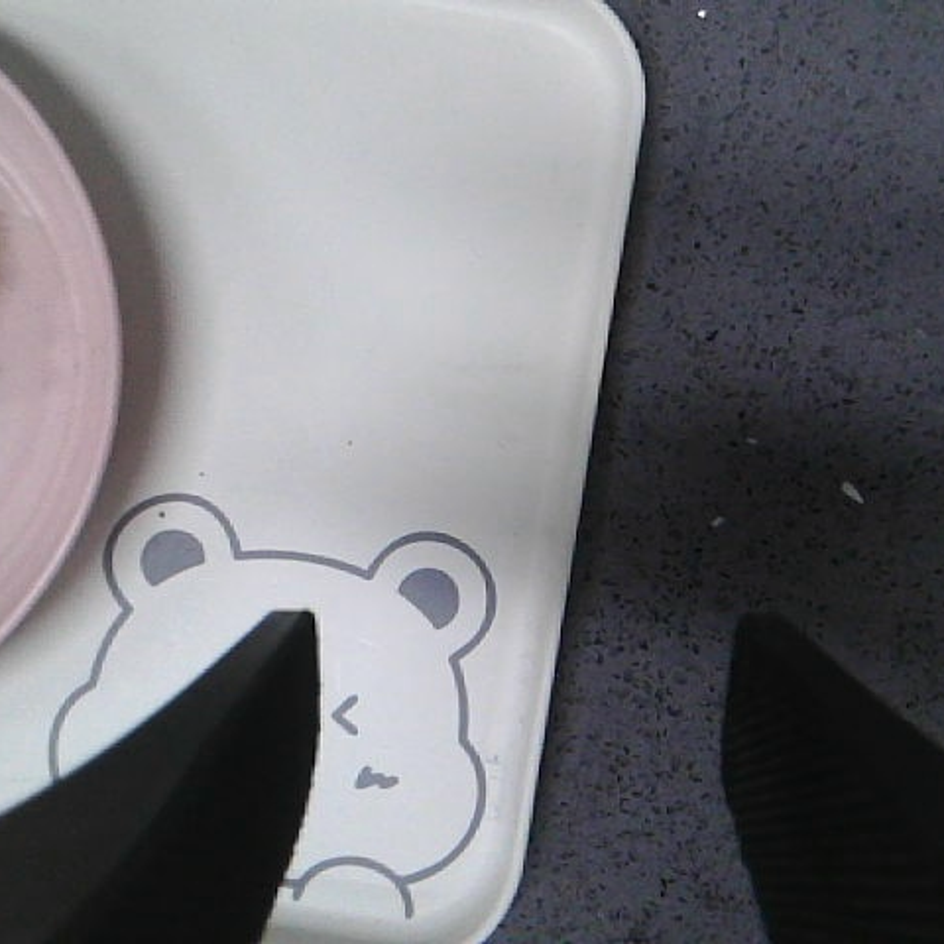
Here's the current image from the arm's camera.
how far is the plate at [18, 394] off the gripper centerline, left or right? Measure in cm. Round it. left 13cm
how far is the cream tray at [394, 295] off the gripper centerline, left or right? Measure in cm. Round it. left 4cm
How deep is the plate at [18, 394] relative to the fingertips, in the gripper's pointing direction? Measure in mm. about 147mm
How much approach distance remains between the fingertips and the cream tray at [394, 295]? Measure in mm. about 165mm
